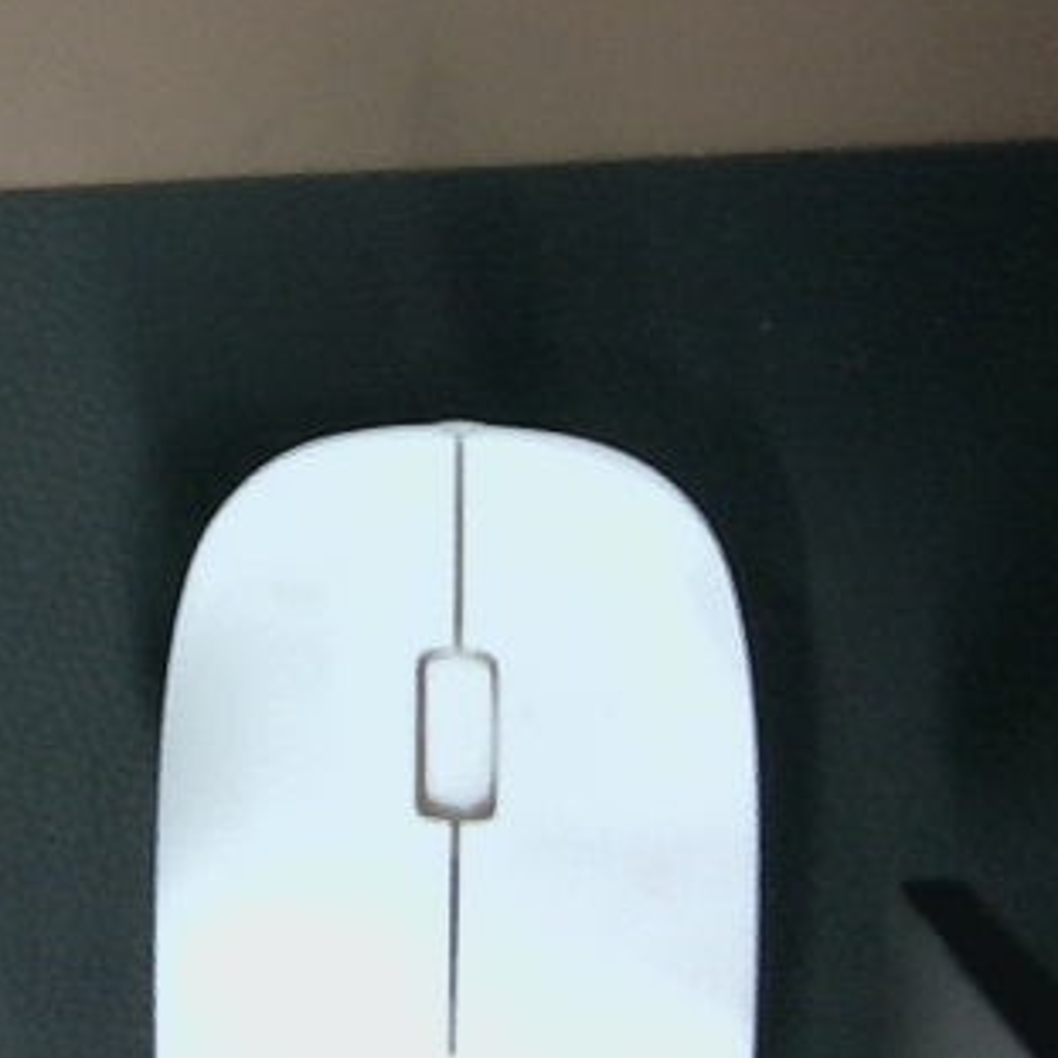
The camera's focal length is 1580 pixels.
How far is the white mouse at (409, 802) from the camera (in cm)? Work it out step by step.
Actual size ≈ 5.7 cm
Endpoints: (161, 802), (756, 802)
Size in pixels = 756 - 161 = 595 px
Distance = focal length · actual size / size in pixels = 1580 · 5.7 / 595 = 15.1 cm
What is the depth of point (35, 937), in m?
0.18
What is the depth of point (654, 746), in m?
0.15
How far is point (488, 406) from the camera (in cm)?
16.6
